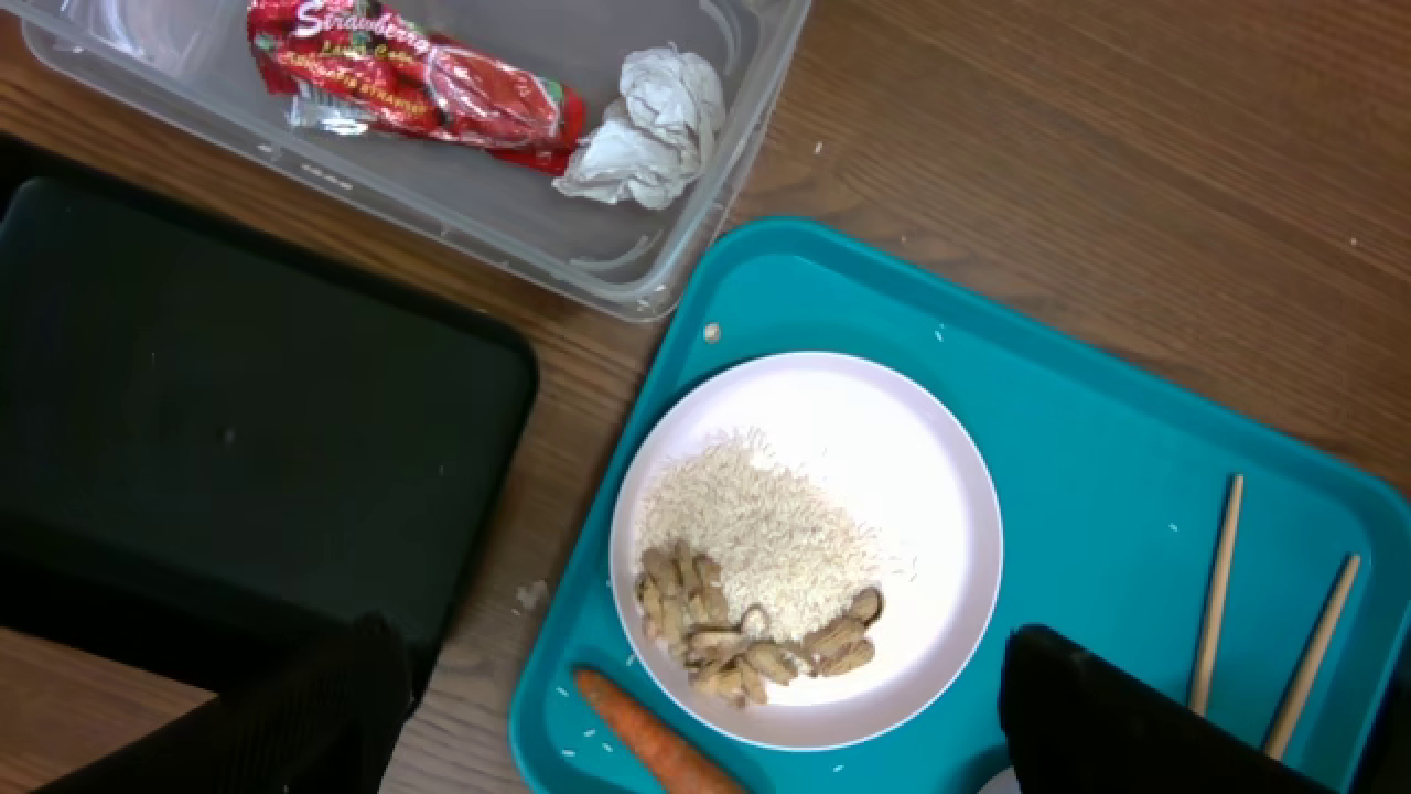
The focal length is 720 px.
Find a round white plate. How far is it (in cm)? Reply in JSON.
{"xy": [854, 426], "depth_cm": 35.0}
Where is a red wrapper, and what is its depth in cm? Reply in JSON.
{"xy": [375, 76], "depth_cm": 30.5}
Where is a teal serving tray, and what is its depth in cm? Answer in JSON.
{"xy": [1114, 453], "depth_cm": 36.8}
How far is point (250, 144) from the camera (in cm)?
33.0
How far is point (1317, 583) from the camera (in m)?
0.38
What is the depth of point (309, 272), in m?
0.33
